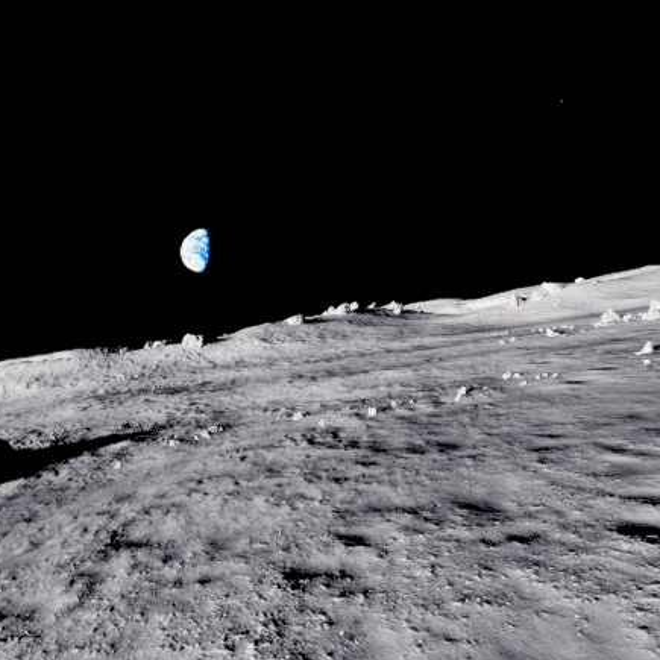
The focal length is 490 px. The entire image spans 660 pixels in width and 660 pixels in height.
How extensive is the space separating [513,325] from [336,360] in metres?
36.1

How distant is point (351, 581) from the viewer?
5.59 meters

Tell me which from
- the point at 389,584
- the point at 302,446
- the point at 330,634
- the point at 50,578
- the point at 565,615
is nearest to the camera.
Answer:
the point at 565,615

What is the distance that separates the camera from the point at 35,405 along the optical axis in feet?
176

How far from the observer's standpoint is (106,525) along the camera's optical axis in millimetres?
9864

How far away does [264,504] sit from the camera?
9.28 meters

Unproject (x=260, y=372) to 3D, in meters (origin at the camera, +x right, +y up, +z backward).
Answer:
(-7.53, -4.90, -53.63)

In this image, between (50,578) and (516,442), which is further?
(516,442)

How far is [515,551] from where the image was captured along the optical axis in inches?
219

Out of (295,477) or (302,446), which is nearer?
(295,477)

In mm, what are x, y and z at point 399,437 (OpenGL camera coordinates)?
(1921, -2981, -12998)

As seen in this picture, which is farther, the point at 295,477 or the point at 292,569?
the point at 295,477

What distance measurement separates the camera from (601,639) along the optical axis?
12.5ft

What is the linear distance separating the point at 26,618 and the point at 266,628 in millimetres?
3554

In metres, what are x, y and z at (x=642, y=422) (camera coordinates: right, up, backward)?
(6.79, -2.04, -10.09)

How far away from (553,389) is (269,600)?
532 inches

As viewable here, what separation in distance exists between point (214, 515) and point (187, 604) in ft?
11.3

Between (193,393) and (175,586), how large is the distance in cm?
3609

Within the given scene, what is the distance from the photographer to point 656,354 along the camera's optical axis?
2012 centimetres

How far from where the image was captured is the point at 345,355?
188 feet

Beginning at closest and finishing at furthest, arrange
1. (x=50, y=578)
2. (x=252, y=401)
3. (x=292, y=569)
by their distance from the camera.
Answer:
(x=292, y=569)
(x=50, y=578)
(x=252, y=401)

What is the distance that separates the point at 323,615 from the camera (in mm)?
4991

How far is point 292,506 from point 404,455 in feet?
10.6
